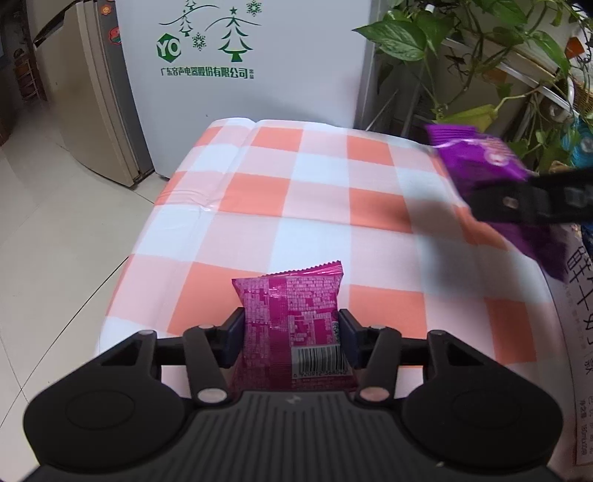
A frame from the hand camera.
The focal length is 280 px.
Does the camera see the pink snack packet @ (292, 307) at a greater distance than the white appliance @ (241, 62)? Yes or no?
no
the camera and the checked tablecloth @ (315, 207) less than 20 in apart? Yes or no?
yes
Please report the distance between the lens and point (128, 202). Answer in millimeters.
649 mm
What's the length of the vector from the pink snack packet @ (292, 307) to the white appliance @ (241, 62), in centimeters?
36.2 cm
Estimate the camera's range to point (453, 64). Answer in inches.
9.4 in
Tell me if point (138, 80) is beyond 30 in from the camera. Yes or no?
no
